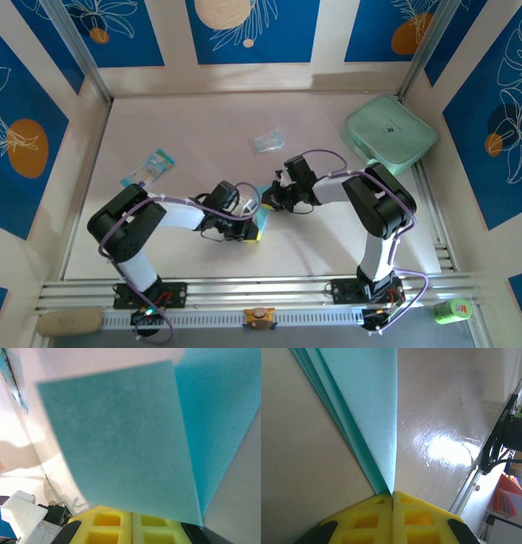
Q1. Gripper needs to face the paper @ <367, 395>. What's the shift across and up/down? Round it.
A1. 0 inches left; 2 inches up

